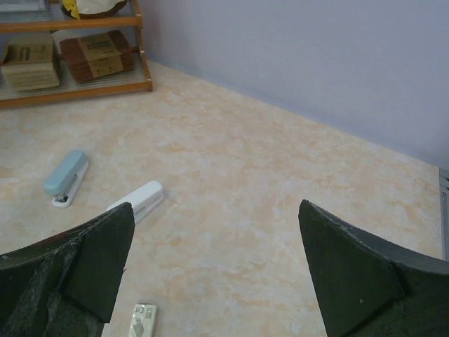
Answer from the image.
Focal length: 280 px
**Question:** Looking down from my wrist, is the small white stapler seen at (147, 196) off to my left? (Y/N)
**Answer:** Y

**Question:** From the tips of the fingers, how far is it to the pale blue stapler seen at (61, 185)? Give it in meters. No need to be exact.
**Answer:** ~0.40 m

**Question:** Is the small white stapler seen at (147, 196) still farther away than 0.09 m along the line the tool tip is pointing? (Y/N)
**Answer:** Y

